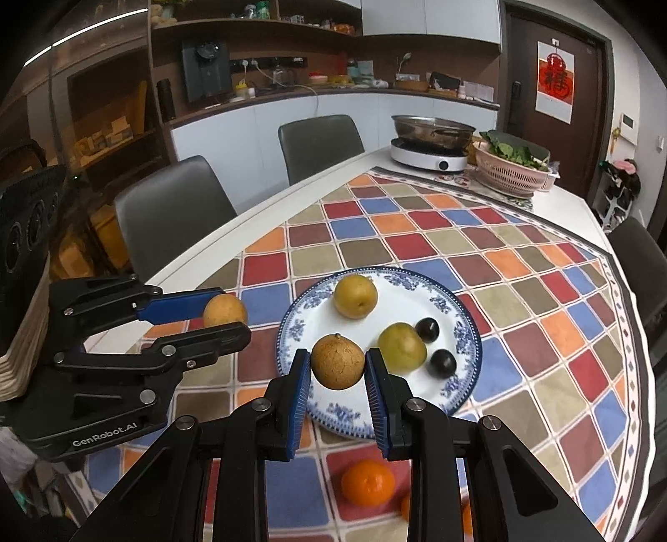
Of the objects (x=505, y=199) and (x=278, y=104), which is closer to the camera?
(x=505, y=199)

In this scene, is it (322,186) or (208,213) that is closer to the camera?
(322,186)

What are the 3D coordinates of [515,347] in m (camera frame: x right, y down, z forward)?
(0.209, 0.071, 0.245)

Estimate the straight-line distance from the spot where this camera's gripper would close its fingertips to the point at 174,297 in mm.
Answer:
105

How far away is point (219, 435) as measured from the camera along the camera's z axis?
67 mm

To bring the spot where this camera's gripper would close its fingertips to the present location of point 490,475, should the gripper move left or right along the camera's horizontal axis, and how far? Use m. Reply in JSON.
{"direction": "right", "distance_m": 0.040}

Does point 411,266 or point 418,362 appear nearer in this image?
point 418,362

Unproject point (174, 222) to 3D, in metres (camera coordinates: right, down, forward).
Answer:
(-0.516, -0.206, 0.678)

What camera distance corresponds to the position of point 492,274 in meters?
0.34

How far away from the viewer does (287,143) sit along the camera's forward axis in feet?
2.42

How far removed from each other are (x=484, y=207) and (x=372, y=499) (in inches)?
22.79

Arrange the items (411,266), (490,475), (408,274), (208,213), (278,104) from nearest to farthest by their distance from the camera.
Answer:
1. (490,475)
2. (408,274)
3. (411,266)
4. (208,213)
5. (278,104)

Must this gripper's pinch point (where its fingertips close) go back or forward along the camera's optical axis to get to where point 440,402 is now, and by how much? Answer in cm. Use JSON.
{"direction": "forward", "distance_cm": 7.3}

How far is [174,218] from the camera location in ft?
2.22

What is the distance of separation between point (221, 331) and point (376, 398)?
8.4 centimetres

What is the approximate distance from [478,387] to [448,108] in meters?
1.85

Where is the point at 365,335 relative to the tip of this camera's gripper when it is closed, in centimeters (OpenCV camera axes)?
(2.9, 1.6, 14.5)

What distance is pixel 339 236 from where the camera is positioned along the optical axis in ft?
1.38

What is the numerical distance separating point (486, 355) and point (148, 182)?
3.066 ft

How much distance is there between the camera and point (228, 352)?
127 millimetres

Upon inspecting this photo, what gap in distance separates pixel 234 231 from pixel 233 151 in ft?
2.18

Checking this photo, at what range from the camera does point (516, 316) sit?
0.28 m

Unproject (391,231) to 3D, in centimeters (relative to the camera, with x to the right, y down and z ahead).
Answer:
(9.3, -9.6, 42.7)

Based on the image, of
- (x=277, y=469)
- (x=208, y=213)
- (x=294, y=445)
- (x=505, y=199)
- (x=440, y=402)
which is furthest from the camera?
(x=208, y=213)

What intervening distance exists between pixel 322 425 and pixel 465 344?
0.546ft

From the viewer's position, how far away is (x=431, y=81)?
54.75 inches

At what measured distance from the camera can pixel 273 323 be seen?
0.30 meters
